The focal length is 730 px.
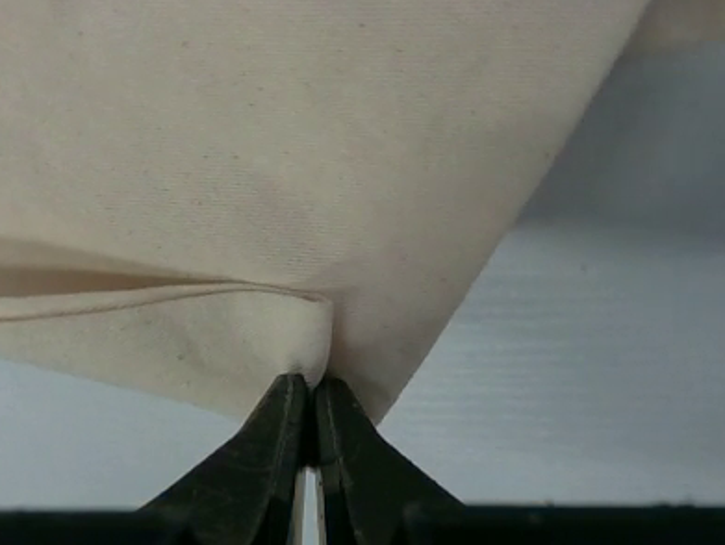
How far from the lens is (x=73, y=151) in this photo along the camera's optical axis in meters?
0.170

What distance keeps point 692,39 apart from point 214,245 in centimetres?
10.8

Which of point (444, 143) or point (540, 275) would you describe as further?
point (540, 275)

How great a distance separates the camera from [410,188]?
158mm

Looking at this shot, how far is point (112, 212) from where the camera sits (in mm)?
173

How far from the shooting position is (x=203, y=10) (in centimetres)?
15.2

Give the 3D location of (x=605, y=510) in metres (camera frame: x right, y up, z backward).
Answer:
(0.011, -0.011, -0.035)

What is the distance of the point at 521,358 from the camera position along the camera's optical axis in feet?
0.652

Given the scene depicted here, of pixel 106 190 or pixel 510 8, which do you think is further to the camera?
pixel 106 190

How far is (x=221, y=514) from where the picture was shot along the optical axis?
0.250 ft

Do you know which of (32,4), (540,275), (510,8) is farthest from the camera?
(540,275)

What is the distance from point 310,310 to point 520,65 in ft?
0.222

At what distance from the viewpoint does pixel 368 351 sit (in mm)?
169

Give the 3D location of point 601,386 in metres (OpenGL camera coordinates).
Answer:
(0.063, -0.030, -0.196)

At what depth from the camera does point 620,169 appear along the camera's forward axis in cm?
16.6

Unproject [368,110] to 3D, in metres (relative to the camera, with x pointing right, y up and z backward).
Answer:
(0.001, 0.034, -0.153)

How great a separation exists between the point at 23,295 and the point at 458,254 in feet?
0.371

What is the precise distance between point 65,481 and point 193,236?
0.577 ft

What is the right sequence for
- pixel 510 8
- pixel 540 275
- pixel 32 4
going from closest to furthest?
pixel 510 8
pixel 32 4
pixel 540 275

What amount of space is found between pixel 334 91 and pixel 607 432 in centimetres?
12.0

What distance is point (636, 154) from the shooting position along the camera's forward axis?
6.46 inches

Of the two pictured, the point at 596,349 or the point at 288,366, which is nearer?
the point at 288,366

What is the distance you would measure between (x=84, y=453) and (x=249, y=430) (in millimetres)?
200
